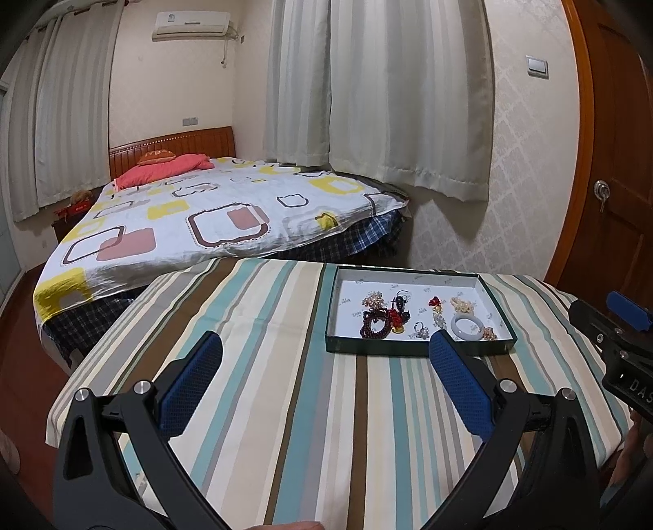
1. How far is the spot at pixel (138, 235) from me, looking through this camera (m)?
0.604 meters
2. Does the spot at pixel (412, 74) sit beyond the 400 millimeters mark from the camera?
yep
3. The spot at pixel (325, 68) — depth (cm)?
109.7 centimeters
